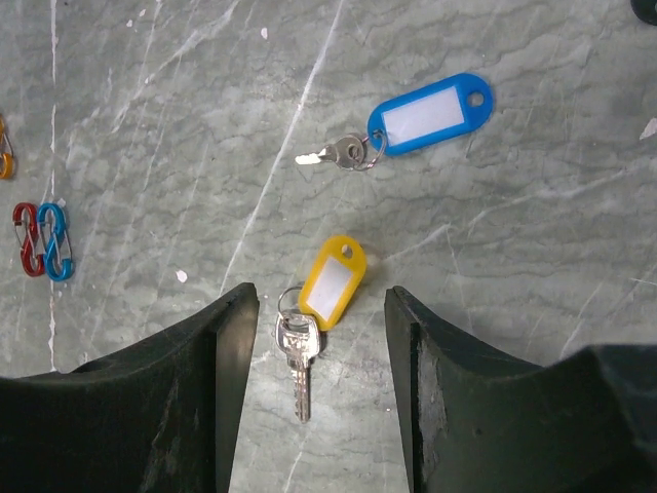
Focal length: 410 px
**Question:** Getting the yellow key tag at <334, 279> to the blue plastic tag at <446, 110> means moving it which way on screen, right or left?
**Answer:** Right.

**Question:** Is the width of the blue plastic tag at <446, 110> over 10 mm?
**Answer:** Yes.

**Question:** In this photo, would you say the blue plastic tag at <446, 110> is down or up from the yellow key tag at <334, 279>?
**Answer:** Up.

